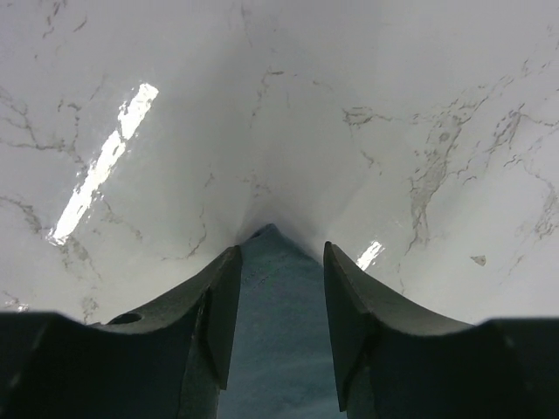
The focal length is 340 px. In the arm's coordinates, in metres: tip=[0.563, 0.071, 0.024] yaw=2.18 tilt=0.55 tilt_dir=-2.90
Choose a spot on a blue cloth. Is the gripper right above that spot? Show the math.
Blue cloth: pixel (282, 370)
Spot straight below the gripper: (277, 246)
Gap right in the picture ≈ 0.003 m
Gap up in the picture ≈ -0.084 m
Picture right, in the arm's axes = (cos(yaw), sin(yaw)) = (cos(2.18), sin(2.18)) = (-0.572, 0.820)
Picture up, in the arm's axes = (-sin(yaw), cos(yaw)) = (-0.820, -0.572)
Move = gap right × picture right + gap up × picture up = 0.003 × (-0.572, 0.820) + (-0.084) × (-0.820, -0.572) = (0.067, 0.051) m
Goal = tip + move = (0.563, 0.071) + (0.067, 0.051) = (0.630, 0.122) m
Length of the move = √(0.067² + 0.051²) = 0.084 m
Lined up (within 0.02 m)? 0.084 ≥ 0.02, so no
